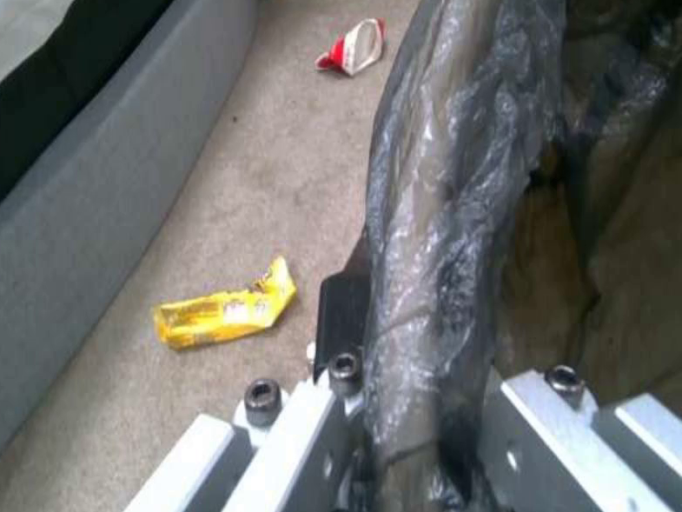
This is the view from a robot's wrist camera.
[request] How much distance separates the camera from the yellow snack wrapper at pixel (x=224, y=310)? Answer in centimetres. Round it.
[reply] 58
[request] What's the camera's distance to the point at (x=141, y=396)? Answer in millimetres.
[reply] 565
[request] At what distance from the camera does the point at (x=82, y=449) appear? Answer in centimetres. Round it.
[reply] 53
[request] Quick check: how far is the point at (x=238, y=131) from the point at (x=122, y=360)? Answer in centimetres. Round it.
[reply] 40
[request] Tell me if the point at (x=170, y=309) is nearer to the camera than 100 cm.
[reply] yes
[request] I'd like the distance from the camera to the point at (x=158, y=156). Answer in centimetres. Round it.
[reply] 70
